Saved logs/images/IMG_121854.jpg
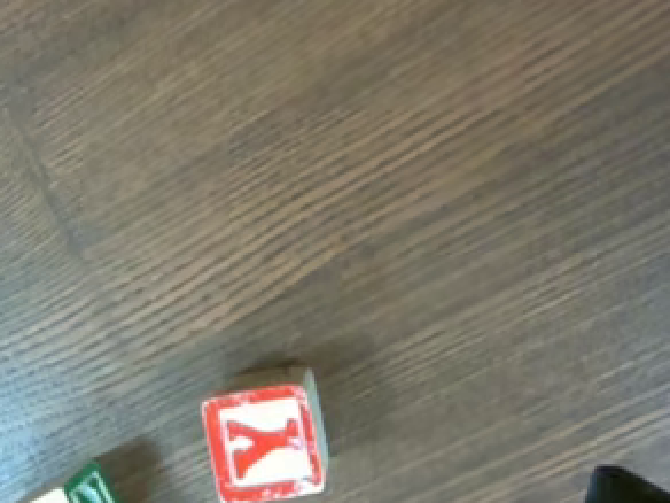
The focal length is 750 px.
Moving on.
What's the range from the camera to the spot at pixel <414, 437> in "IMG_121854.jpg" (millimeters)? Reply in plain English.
Roughly 235 mm.
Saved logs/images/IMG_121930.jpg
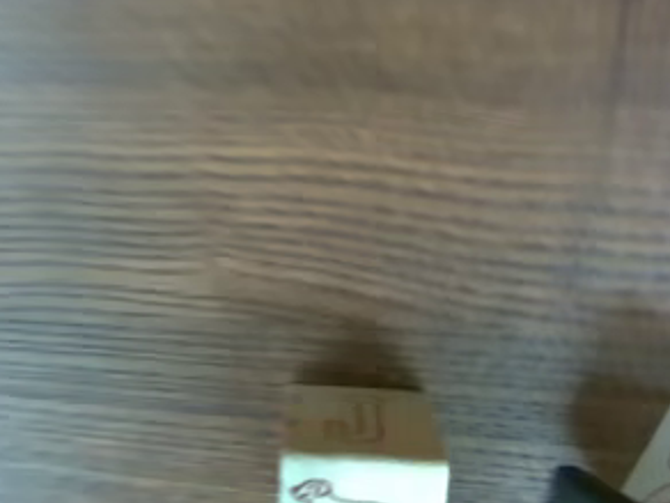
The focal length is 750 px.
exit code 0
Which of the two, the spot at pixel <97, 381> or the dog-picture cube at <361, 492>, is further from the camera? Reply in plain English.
I think the spot at pixel <97, 381>.
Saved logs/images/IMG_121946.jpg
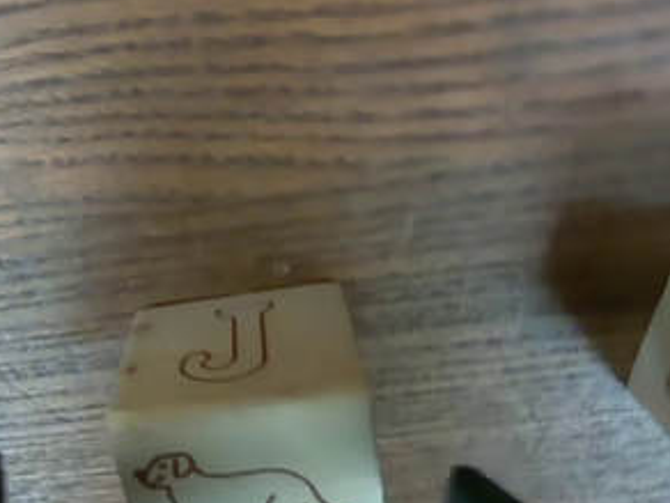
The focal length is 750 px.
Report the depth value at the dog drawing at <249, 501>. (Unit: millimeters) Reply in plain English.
Estimated at 86 mm.
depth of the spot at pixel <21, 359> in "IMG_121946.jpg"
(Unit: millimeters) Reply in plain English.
Estimated at 109 mm.
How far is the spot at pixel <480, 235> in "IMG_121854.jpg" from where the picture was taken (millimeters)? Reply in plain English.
The spot at pixel <480, 235> in "IMG_121854.jpg" sits about 232 mm away.
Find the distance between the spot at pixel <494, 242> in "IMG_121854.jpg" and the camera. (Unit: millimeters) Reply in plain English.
232 mm, roughly.
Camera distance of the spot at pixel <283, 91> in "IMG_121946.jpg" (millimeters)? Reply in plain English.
99 mm.
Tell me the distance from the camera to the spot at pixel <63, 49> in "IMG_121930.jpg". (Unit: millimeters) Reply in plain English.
Roughly 144 mm from the viewpoint.
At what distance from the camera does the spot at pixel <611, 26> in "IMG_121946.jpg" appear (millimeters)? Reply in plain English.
I'd say 101 mm.
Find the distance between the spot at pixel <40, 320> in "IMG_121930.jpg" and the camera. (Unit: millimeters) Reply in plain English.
Somewhere near 159 mm.
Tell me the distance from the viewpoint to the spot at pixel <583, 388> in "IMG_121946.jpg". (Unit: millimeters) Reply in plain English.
Maybe 121 mm.
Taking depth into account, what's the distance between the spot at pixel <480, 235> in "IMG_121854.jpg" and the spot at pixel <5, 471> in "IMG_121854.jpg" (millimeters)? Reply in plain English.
I get 174 mm.
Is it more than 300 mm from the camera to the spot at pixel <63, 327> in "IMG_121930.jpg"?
No.
